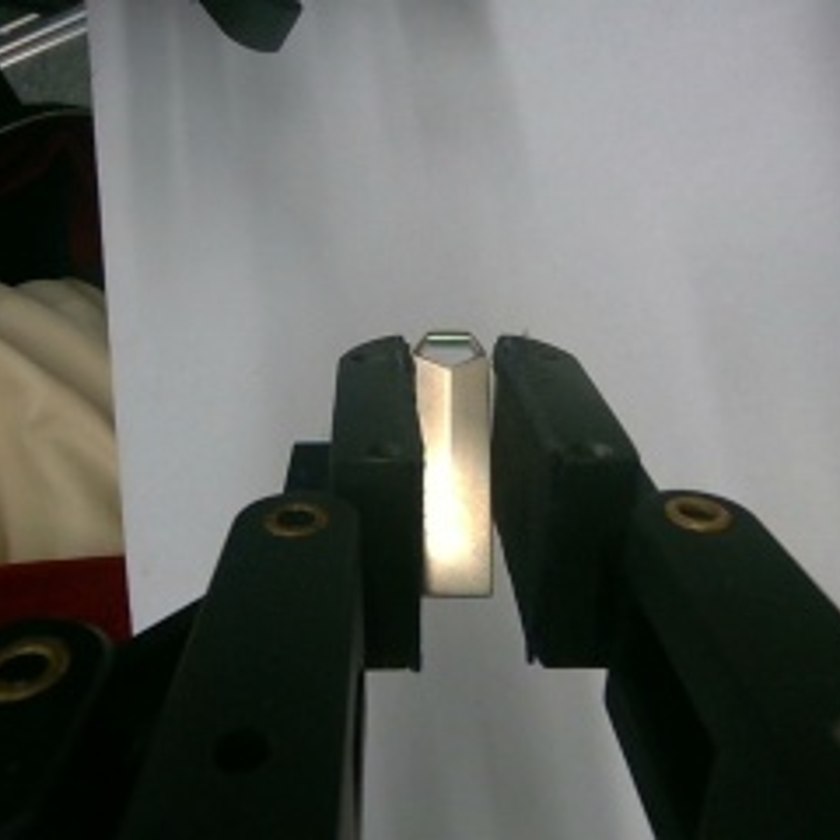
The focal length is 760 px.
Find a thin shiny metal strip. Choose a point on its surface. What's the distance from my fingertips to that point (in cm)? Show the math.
Where the fingertips would meet: at (458, 464), depth ~ 11.2 cm
Thin shiny metal strip: at (453, 369), depth ~ 9.8 cm
Ahead = object depth - fingertip depth = 9.8 - 11.2 = -1.4 cm
Right of the fingertips ~ -0.2 cm
Down from the fingertips ~ -1.3 cm
Straight-line distance = sqrt(ahead**2 + right**2 + down**2) = sqrt((-1.4)**2 + (-0.2)**2 + (-1.3)**2) = 1.9 cm
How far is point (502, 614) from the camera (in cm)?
19.1
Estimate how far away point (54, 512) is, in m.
0.284
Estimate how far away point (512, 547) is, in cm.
9.0
